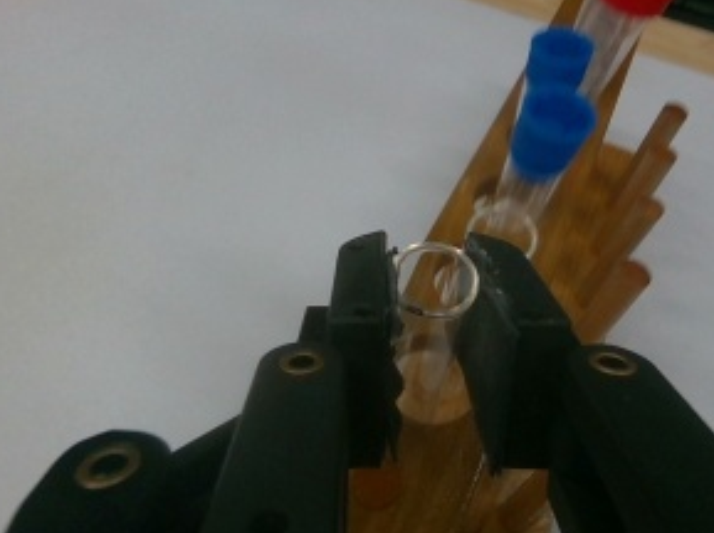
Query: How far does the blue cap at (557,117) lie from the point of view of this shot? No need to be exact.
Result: Around 5 inches
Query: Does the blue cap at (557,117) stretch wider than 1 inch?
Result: No
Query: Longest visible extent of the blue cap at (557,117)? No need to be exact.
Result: Around 1 inch
